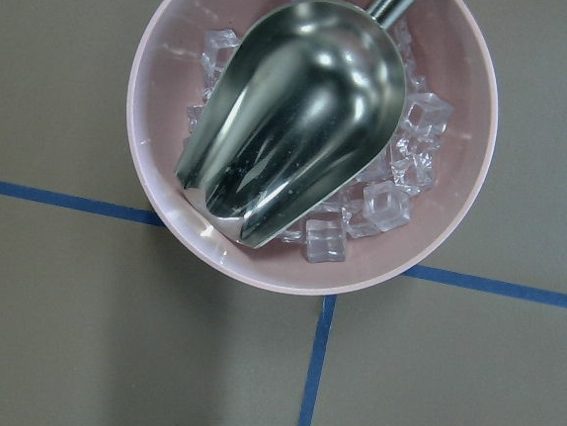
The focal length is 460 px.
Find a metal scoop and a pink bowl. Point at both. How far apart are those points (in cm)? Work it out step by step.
Metal scoop: at (302, 110), depth ≈ 26.0 cm
Pink bowl: at (449, 45), depth ≈ 27.0 cm
Gap across the image ≈ 9.7 cm
Depth gap = 27.0 - 26.0 = 1.0 cm
Distance = sqrt(gap across the image^2 + depth gap^2) = sqrt(9.7^2 + 1.0^2) = 9.8 cm
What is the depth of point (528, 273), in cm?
34.0
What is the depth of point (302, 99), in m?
0.258
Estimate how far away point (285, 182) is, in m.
0.275
